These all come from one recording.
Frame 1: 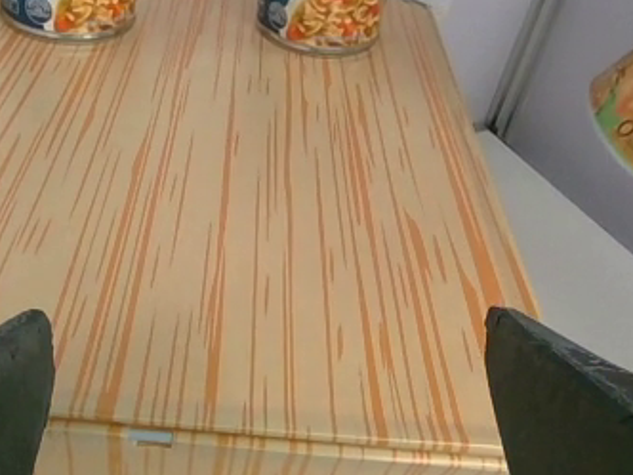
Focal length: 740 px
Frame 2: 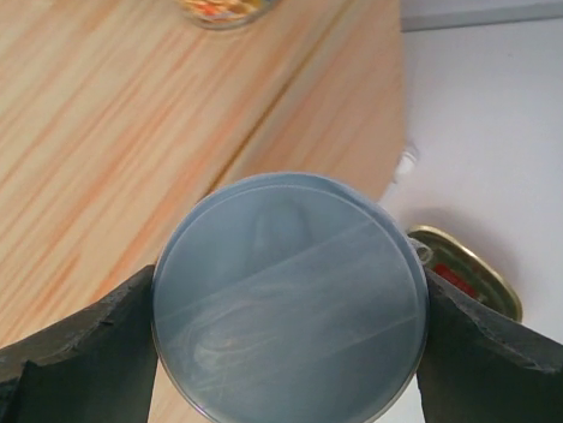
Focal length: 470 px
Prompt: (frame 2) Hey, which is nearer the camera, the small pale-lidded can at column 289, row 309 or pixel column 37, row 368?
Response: Pixel column 37, row 368.

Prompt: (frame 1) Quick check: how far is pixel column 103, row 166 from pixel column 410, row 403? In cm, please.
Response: Around 18.4 centimeters.

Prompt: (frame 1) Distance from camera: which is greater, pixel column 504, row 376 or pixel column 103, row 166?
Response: Pixel column 103, row 166.

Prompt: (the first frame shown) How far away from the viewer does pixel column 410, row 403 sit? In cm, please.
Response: Around 26.8 centimeters.

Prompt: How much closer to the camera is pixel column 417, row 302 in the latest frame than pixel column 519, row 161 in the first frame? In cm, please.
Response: 89.1 centimeters.

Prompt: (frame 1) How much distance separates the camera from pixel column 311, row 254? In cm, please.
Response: Around 32.5 centimeters.

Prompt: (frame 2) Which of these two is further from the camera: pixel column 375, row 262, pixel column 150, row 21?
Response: Pixel column 150, row 21.

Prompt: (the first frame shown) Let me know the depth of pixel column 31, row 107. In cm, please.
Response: Around 38.1 centimeters.

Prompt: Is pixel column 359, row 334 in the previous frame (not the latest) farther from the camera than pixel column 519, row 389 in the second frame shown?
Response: Yes.

